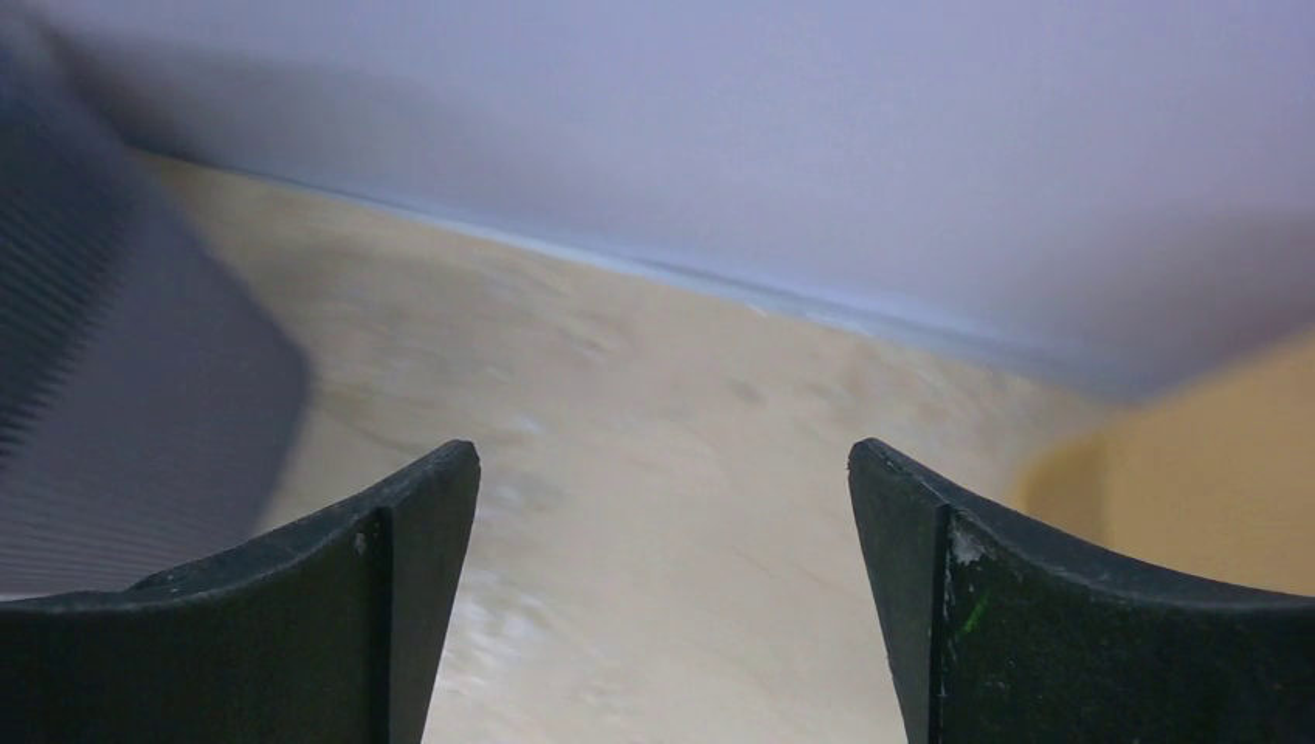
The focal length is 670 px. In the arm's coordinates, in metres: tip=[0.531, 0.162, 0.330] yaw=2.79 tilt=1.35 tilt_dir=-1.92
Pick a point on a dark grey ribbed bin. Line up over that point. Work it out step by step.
Dark grey ribbed bin: at (152, 372)
Spot straight below the gripper: (669, 617)
Gap right in the picture: about -0.256 m
Gap up in the picture: about 0.096 m
Picture right, in the arm's axes = (cos(yaw), sin(yaw)) = (cos(2.79), sin(2.79)) = (-0.939, 0.344)
Picture up, in the arm's axes = (-sin(yaw), cos(yaw)) = (-0.344, -0.939)
Move = gap right * picture right + gap up * picture up = -0.256 * (-0.939, 0.344) + 0.096 * (-0.344, -0.939) = (0.207, -0.178) m
Goal = tip + move = (0.531, 0.162) + (0.207, -0.178) = (0.738, -0.016) m
Length of the move = sqrt(0.207^2 + (-0.178)^2) = 0.273 m
Lined up to begin with (within 0.02 m)? 0.273 >= 0.02, so no
